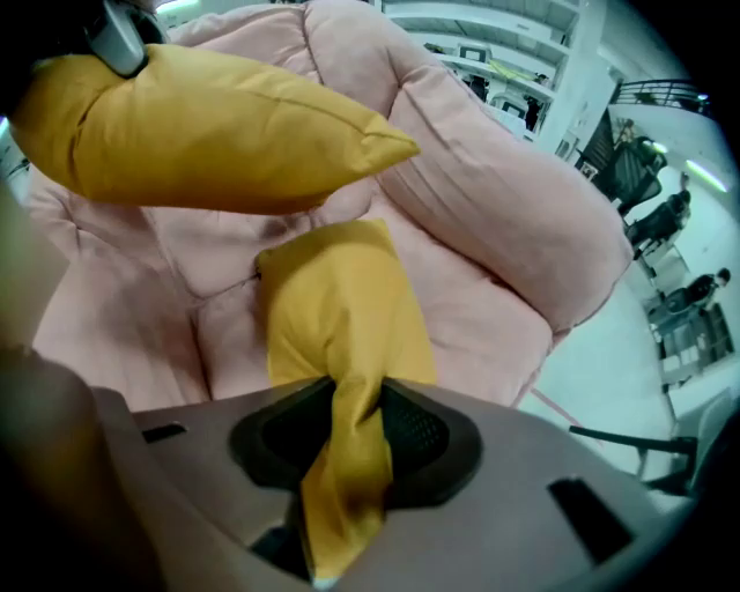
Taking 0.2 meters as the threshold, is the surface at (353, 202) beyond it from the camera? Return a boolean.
true

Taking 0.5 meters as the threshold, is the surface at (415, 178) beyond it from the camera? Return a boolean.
false

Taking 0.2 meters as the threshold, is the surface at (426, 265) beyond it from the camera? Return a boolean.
true

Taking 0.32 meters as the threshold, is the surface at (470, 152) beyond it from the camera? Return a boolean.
false

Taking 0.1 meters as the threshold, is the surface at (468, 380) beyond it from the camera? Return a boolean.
true

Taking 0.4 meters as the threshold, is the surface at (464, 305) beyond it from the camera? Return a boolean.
false

